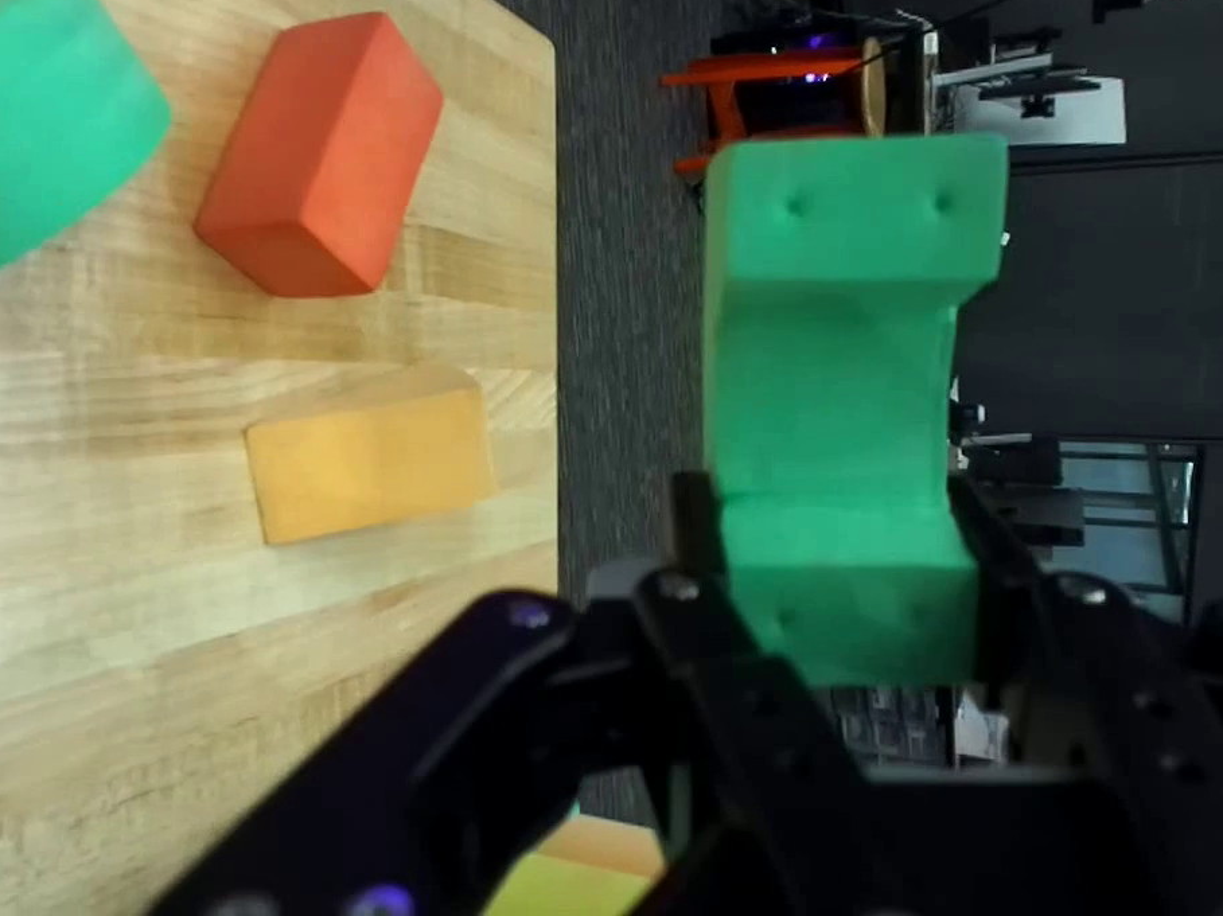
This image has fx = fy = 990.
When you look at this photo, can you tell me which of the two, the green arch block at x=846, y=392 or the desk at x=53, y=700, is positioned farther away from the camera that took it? desk
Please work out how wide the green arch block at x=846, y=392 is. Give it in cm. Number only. 3.8
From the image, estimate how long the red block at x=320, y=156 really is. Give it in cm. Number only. 8.5
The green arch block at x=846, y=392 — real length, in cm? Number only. 7.9
